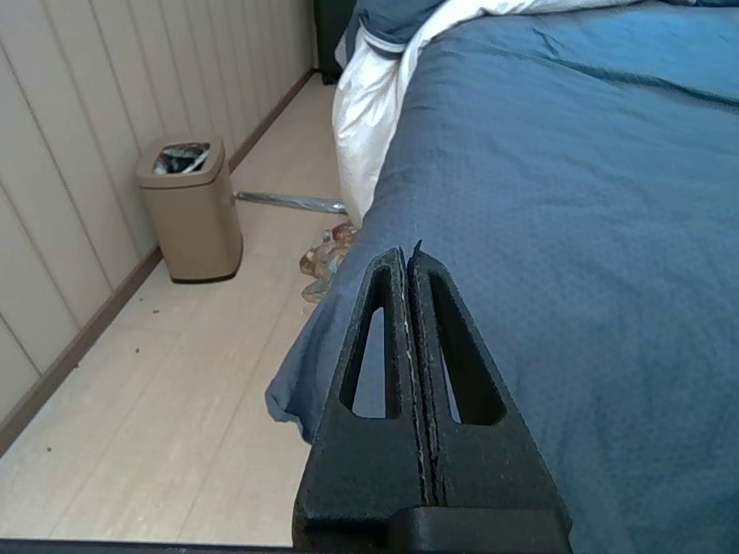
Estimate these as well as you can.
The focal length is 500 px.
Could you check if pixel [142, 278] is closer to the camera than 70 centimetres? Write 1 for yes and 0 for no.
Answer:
0
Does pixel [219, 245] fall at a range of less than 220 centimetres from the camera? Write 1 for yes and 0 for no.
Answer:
1
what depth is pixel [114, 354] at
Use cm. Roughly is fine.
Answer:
Roughly 88 centimetres from the viewpoint.
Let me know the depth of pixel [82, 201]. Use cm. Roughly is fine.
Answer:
Around 87 centimetres.
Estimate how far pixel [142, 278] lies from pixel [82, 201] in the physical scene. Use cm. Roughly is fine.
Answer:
Approximately 21 centimetres.
